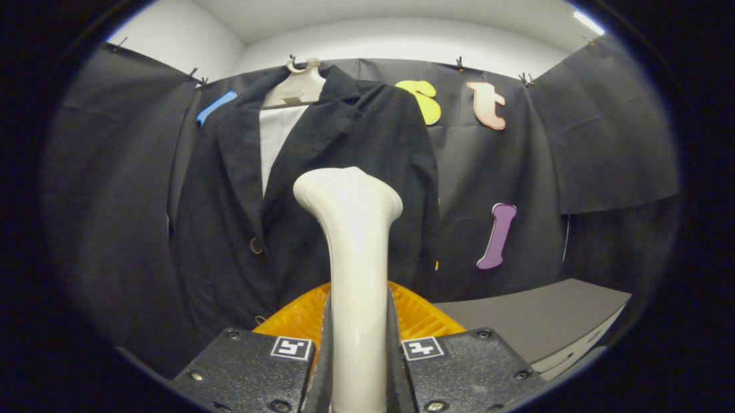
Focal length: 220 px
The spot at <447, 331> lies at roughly 80 mm from the camera.
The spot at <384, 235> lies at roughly 139 mm from the camera.
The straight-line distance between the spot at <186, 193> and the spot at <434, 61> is 1126 mm.
